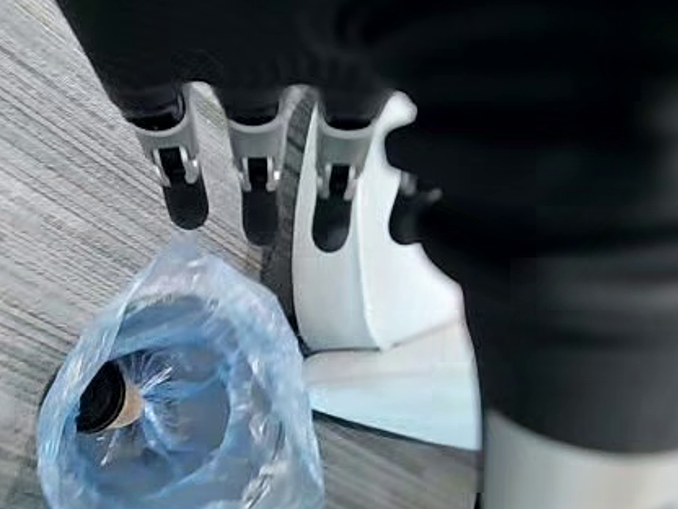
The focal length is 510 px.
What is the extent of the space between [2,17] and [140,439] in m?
0.55

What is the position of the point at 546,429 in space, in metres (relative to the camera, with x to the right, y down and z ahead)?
(0.027, 0.023, 0.064)

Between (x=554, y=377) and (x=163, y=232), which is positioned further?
(x=163, y=232)

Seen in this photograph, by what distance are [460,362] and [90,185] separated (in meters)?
0.51

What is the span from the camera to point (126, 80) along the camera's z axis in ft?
0.34

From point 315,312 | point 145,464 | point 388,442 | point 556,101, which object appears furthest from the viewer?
point 388,442

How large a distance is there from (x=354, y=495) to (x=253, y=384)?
0.39m

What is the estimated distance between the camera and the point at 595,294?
54 mm

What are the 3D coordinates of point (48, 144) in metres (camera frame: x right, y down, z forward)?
(-0.363, -0.135, 0.656)

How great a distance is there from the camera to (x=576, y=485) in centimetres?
6.5

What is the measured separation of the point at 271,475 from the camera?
0.48 metres

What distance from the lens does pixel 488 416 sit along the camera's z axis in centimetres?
7.3

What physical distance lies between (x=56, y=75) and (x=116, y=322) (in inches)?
15.77

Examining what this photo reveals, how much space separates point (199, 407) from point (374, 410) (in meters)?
0.22

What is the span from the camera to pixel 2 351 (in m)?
0.57

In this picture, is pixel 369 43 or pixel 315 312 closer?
pixel 369 43

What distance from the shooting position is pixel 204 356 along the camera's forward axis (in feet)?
1.79

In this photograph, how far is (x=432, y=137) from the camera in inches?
2.49

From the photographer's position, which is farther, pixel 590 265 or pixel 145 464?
pixel 145 464

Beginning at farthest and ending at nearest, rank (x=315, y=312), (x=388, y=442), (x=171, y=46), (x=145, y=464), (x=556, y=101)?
(x=388, y=442)
(x=315, y=312)
(x=145, y=464)
(x=171, y=46)
(x=556, y=101)

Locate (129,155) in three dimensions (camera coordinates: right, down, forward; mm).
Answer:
(-285, -132, 713)

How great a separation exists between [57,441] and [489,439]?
0.46 m

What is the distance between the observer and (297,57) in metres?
0.09
